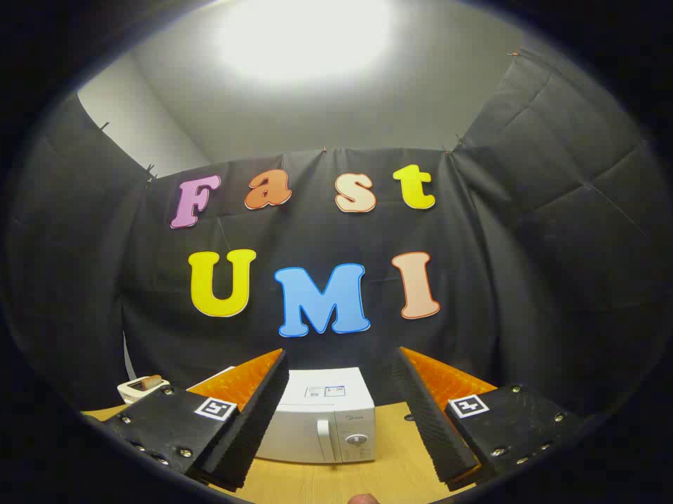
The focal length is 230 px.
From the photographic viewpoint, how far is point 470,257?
0.792 metres

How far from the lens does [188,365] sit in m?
0.694

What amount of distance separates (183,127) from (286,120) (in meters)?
1.256

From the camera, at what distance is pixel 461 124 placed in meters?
1.895

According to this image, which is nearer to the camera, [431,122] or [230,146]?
[431,122]

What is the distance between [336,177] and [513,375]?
46.93 inches

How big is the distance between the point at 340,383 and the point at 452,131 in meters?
2.808

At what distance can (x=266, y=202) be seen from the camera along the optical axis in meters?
0.987

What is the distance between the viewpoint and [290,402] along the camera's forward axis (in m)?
0.339

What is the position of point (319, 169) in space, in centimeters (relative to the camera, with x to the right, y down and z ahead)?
(-8.5, -46.0, 105.0)

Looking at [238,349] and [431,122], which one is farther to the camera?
[431,122]

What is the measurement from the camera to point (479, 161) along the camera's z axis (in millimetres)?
818

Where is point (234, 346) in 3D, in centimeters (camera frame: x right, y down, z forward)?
(-39.6, 41.3, 75.1)

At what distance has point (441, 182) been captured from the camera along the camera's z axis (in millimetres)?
992

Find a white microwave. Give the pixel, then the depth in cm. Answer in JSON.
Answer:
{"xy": [324, 416], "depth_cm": 28.8}

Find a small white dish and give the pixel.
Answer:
(139, 387)

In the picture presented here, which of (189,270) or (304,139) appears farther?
(304,139)

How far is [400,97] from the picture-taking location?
66.88 inches

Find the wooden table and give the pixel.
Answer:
(337,479)

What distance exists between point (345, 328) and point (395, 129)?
2363 mm
